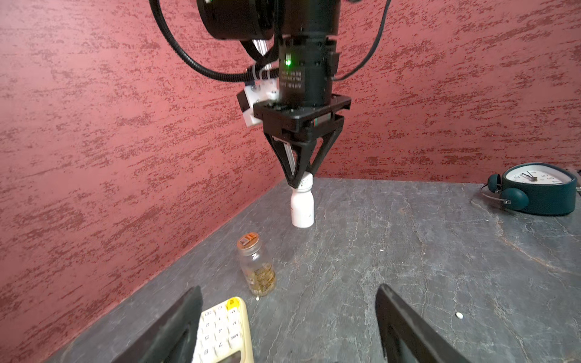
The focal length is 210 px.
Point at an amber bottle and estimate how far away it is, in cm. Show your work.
Location: (256, 266)
Edge pixels: (244, 235), (268, 292)
Apparent size = √((268 − 244)² + (292 − 235)²) = 62 px
Physical size ≈ 10.1 cm
Distance = focal length × physical size ÷ apparent size = 210 × 10.1 ÷ 62 = 34.2 cm
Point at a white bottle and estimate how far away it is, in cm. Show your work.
Location: (301, 207)
Edge pixels: (290, 200), (313, 199)
Apparent size = √((313 − 290)² + (200 − 199)²) = 23 px
Physical size ≈ 3.2 cm
Distance = focal length × physical size ÷ apparent size = 210 × 3.2 ÷ 23 = 29.2 cm
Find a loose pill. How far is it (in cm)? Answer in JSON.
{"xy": [459, 315], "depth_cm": 25.0}
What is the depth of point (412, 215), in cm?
43.3
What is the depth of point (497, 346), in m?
0.217
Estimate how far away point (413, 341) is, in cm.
6.7
